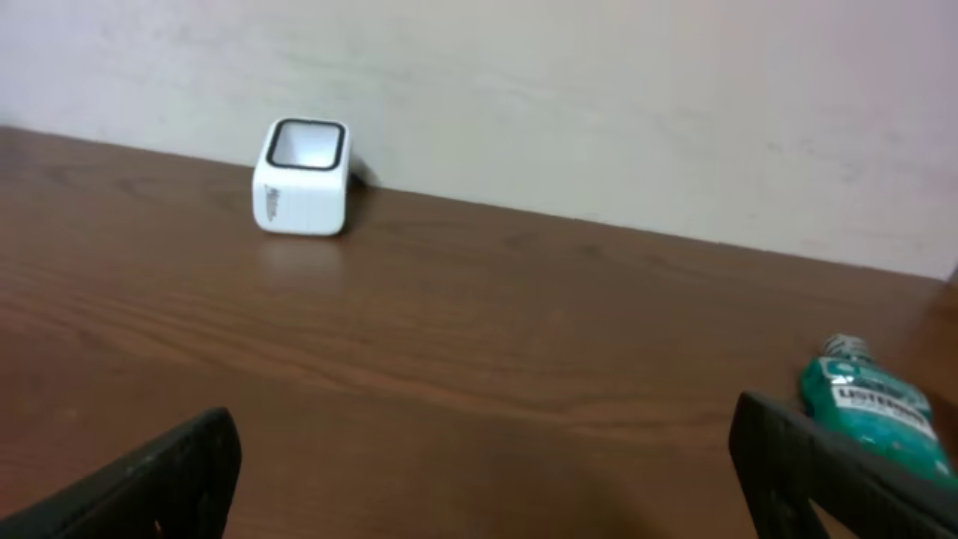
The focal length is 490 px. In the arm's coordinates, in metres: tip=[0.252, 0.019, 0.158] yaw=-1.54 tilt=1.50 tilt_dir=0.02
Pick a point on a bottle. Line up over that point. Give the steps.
Bottle: at (870, 406)
Where the gripper would land: below the image
Error right in the image ≈ 0.274 m
Error up in the image ≈ 0.166 m
Image right, in the arm's axes = (cos(yaw), sin(yaw)) = (cos(-1.54), sin(-1.54)) = (0.031, -1.000)
Image up, in the arm's axes = (-sin(yaw), cos(yaw)) = (1.000, 0.031)
Move = error right * image right + error up * image up = 0.274 * (0.031, -1.000) + 0.166 * (1.000, 0.031) = (0.174, -0.269) m
New position = tip + move = (0.252, 0.019) + (0.174, -0.269) = (0.426, -0.250) m
Distance to move = sqrt(0.174^2 + (-0.269)^2) = 0.320 m
Already lined up (within 0.02 m)? 0.320 >= 0.02, so no
